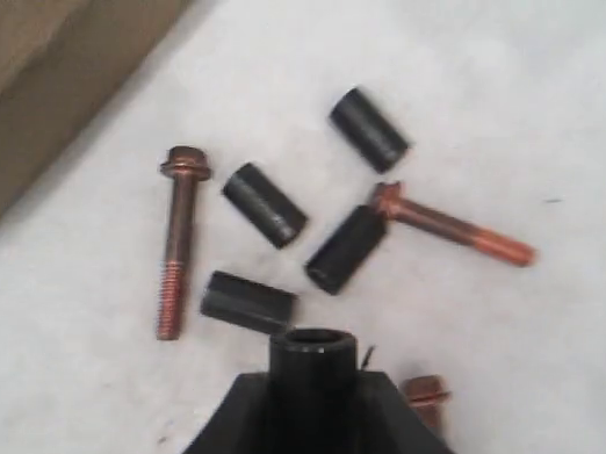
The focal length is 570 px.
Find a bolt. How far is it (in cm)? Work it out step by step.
Position in the image: (185, 167)
Opposite edges: (182, 309), (186, 147)
Size in pixels = √((186 − 182)² + (309 − 147)²) = 162 px
True size ≈ 6.8 cm
Depth = focal length × true size / size in pixels = 570 × 6.8 / 162 = 23.9 cm
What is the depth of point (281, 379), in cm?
10.6
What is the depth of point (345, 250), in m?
0.237
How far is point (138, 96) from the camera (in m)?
0.257
